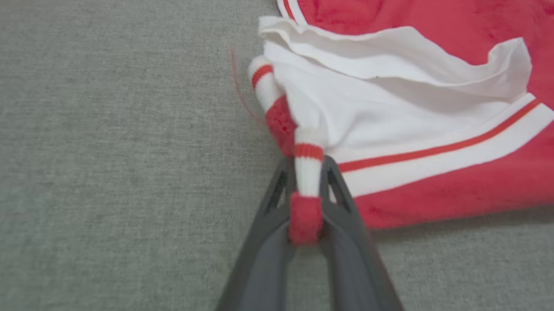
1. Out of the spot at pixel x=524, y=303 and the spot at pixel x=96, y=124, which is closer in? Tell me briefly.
The nearer one is the spot at pixel x=524, y=303.
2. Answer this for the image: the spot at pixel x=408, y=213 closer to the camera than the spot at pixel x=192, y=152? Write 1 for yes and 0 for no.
1
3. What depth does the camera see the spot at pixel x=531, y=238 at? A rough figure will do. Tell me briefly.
Roughly 125 mm.
